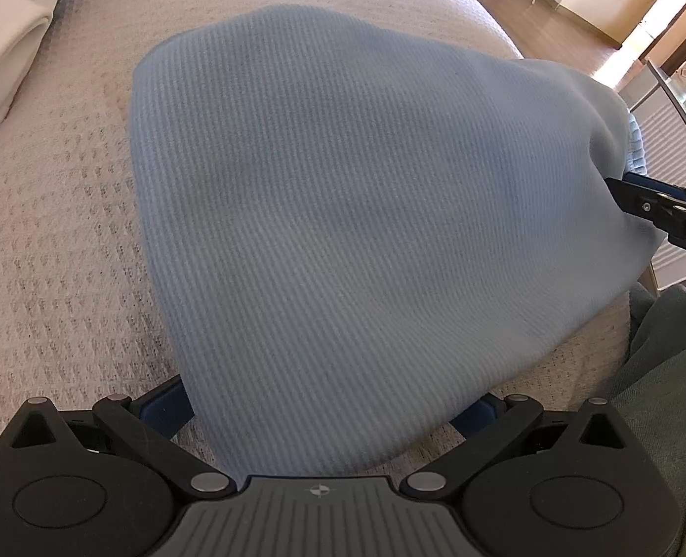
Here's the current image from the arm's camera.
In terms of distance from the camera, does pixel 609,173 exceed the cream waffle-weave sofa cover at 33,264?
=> Yep.
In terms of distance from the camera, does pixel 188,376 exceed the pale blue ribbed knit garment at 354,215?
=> Nope.
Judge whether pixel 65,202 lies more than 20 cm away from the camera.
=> Nope.
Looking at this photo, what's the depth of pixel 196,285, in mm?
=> Approximately 98 mm.
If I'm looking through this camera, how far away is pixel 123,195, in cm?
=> Approximately 12.6 cm.
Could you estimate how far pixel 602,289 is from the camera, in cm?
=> Approximately 15.5 cm.
